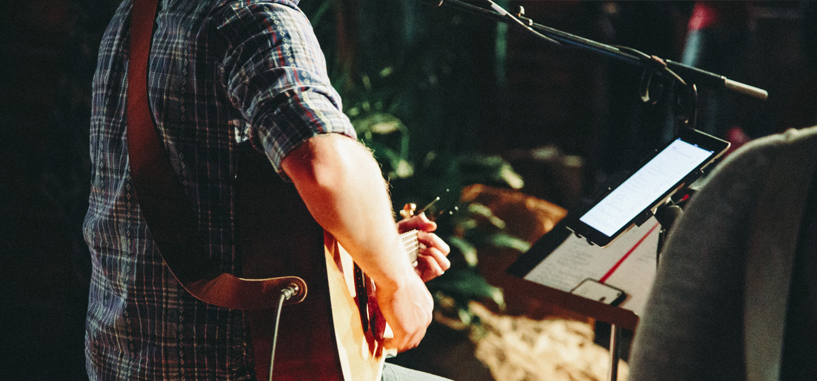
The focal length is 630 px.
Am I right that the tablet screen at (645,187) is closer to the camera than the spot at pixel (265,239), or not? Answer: Nope.
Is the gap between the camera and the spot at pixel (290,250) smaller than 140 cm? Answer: Yep.
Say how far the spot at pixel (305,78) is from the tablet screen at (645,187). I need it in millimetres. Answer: 486
